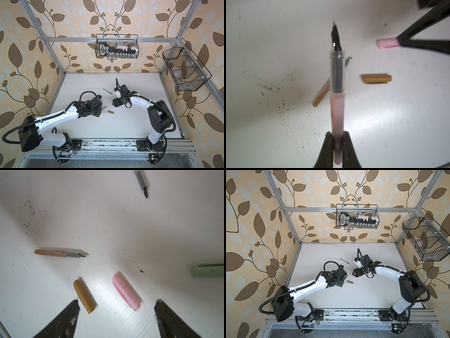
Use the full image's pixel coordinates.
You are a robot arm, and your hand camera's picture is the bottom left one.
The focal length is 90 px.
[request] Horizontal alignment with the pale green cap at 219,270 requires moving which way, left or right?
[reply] right
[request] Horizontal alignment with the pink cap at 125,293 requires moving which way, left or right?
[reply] right
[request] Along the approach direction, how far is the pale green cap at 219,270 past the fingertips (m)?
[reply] 0.035 m
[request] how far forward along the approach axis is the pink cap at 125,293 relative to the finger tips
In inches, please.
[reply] 1.6 in
